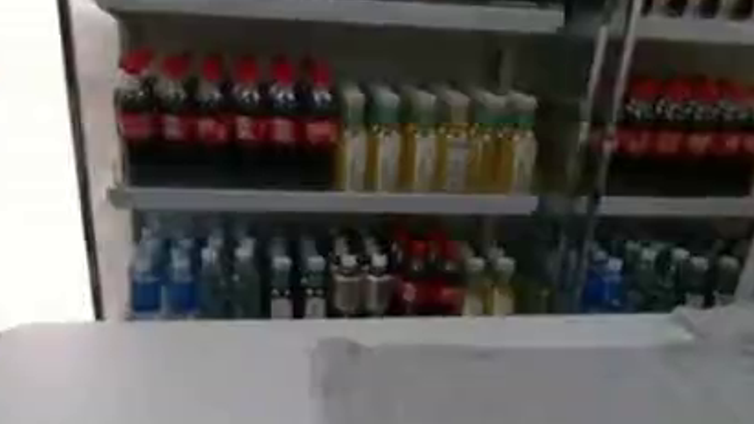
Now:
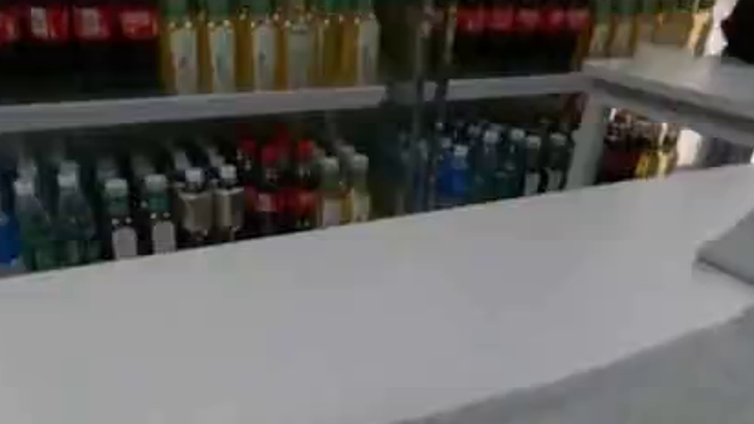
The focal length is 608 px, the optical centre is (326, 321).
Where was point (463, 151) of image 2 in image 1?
[617, 264]
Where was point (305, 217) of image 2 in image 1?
[446, 310]
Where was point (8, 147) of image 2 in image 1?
[206, 223]
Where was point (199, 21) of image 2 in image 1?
[371, 131]
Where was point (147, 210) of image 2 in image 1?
[305, 285]
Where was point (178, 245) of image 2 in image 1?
[327, 317]
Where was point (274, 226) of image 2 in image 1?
[414, 312]
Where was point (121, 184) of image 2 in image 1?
[287, 261]
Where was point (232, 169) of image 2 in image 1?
[383, 259]
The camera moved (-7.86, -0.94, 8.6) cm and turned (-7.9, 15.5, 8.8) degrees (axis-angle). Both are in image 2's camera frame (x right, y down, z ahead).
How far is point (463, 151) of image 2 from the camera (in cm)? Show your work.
Same point in image 1: (617, 264)
Lens distortion: small
Without the rotation = (617, 264) rotated by (7.9, -15.5, -8.8) degrees = (422, 156)
Parallax in x = 422 − 463 = -41 px
Pixels from centre = 422 − 326 = 96 px
Depth = (focal length × move right − pixels from centre × move ahead) / parallax = (608 × (-7.86) − 96 × 8.6) / (-41) = (-4778.88 − 825.6) / (-41) = -5604.48 / (-41) = 136.7 cm
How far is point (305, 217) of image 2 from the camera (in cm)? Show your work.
Same point in image 1: (446, 310)
Lens distortion: small
Without the rotation = (446, 310) rotated by (7.9, -15.5, -8.8) degrees = (271, 220)
Parallax in x = 271 − 305 = -34 px
Pixels from centre = 271 − 326 = -55 px
Depth = (focal length × move right − pixels from centre × move ahead) / parallax = (608 × (-7.86) − (-55) × 8.6) / (-34) = (-4778.88 − (-473)) / (-34) = -4305.88 / (-34) = 126.6 cm
